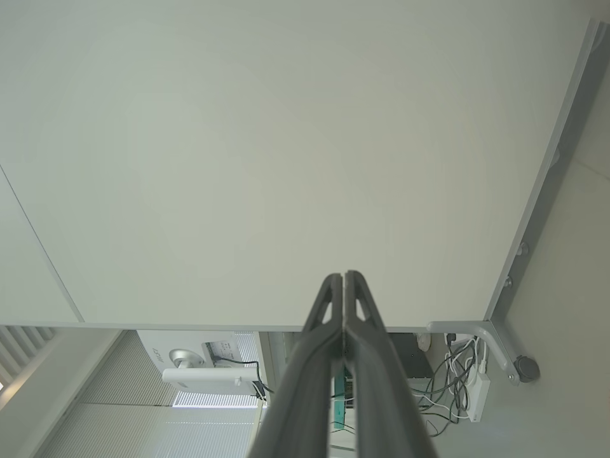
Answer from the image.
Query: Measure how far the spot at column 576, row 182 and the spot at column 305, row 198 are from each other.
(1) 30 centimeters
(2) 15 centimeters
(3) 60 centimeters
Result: (3) 60 centimeters
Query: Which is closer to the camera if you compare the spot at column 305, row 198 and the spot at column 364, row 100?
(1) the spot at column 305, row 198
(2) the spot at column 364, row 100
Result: (2) the spot at column 364, row 100
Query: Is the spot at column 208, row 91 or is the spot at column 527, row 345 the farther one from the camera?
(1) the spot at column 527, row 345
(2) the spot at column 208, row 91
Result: (1) the spot at column 527, row 345
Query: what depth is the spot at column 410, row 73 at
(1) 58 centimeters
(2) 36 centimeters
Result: (1) 58 centimeters
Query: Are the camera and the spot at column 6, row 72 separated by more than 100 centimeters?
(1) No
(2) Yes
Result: (1) No
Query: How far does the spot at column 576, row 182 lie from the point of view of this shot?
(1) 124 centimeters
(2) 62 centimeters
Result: (2) 62 centimeters
